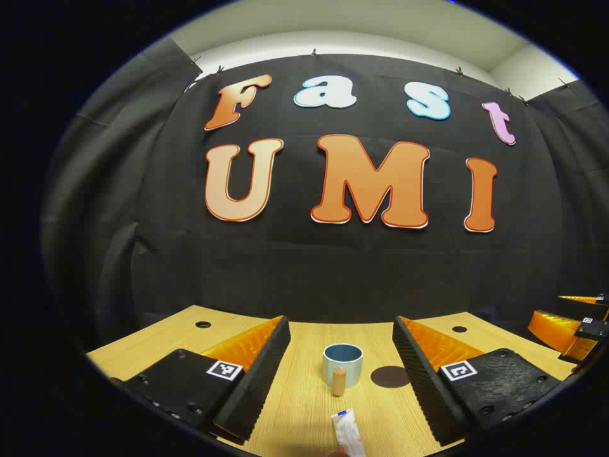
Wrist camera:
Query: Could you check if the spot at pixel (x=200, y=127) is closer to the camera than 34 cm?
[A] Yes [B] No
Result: B
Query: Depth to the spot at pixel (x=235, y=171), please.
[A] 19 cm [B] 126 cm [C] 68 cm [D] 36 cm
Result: C
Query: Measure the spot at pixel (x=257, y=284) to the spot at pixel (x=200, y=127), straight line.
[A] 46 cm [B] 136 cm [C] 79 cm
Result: C
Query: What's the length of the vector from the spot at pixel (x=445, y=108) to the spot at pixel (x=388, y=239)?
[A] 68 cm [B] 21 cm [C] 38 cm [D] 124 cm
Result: A
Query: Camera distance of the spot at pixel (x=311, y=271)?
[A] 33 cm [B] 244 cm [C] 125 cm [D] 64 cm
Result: D
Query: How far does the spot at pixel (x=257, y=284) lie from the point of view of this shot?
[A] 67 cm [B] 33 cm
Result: A
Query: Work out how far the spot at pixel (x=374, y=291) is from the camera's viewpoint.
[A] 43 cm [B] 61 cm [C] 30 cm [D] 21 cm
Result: B
